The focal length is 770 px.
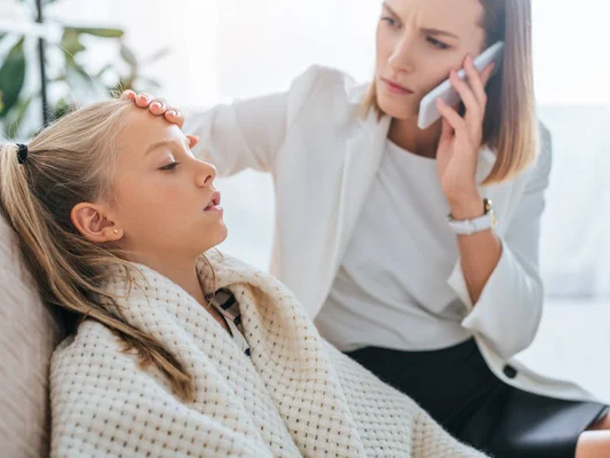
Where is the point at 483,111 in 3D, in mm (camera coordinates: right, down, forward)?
(336, -221, 1456)

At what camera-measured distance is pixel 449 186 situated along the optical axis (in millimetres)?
1416

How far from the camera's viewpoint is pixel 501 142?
4.86ft

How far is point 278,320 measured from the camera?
3.65ft

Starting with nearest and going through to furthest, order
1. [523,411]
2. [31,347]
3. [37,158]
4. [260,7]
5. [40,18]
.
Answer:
[31,347] → [37,158] → [523,411] → [40,18] → [260,7]

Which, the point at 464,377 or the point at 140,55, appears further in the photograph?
the point at 140,55

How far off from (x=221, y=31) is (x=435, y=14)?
1.87 metres

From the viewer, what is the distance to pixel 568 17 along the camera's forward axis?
9.85ft

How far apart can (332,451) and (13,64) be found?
1984 millimetres

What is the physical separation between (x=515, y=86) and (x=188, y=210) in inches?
30.1

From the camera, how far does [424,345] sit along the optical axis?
4.82 ft

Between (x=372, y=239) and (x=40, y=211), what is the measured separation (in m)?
0.70

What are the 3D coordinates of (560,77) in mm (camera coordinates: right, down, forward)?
(1016, -603, 3072)

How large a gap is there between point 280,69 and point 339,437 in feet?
7.62

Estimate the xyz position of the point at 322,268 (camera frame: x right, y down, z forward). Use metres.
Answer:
(0.03, 0.08, 1.48)

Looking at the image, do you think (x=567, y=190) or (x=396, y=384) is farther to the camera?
(x=567, y=190)

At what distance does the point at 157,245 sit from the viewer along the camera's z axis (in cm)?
103

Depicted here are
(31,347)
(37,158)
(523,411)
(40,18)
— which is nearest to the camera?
(31,347)

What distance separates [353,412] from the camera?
3.64 ft

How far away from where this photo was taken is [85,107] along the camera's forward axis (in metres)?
1.10

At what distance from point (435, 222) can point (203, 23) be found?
193 centimetres

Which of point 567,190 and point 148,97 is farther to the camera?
point 567,190

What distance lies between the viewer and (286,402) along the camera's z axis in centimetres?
103
